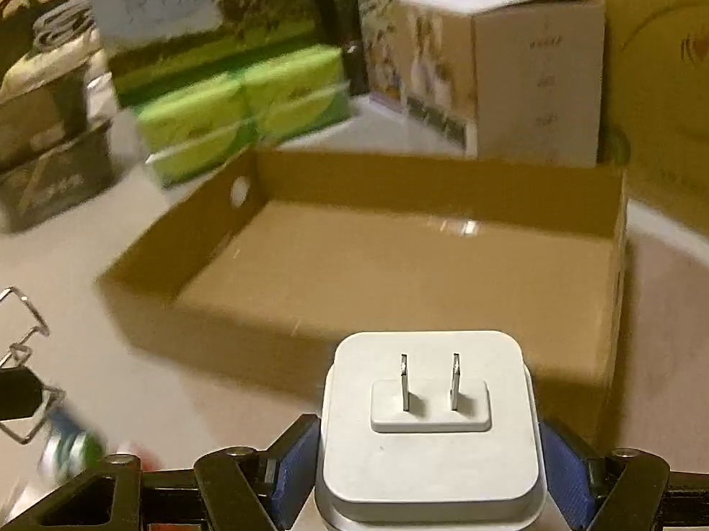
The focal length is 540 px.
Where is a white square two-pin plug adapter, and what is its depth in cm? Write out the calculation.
Location: (430, 431)
Edges: (321, 442), (539, 439)
Span in pixels = sqrt((539 - 321)^2 + (442 - 439)^2) = 218 px
Actual span ≈ 5.0 cm
Depth = focal length * actual span / span in pixels = 540 * 5.0 / 218 = 12.4 cm
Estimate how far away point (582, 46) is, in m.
0.397
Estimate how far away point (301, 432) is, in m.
0.117
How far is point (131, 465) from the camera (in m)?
0.082
